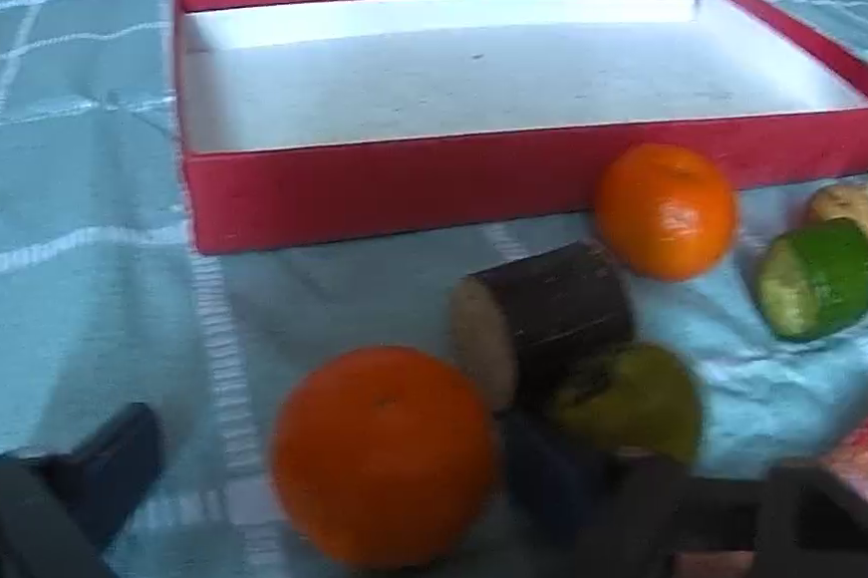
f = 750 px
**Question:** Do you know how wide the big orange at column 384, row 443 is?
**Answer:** 4.1 cm.

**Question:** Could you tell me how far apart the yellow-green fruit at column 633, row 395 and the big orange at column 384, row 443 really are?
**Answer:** 5.0 cm.

